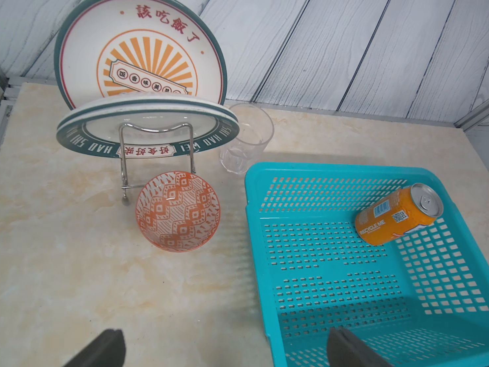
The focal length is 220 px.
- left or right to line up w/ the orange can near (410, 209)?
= right
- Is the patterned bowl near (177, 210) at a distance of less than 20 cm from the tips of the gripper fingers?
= No.
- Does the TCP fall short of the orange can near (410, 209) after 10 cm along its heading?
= Yes.
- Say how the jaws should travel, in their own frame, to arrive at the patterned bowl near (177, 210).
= 6.7 cm to the left, 7.4 cm down, 25.2 cm forward.
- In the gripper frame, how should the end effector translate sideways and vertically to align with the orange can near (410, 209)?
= 27.8 cm to the right, 5.7 cm down.
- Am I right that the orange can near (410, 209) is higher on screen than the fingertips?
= Yes.
